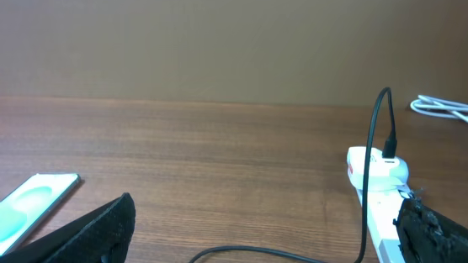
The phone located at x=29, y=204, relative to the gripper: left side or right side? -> left
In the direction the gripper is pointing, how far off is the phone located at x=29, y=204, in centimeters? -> 18.0
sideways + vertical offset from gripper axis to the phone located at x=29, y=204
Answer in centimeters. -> left by 29.3, down by 17.1
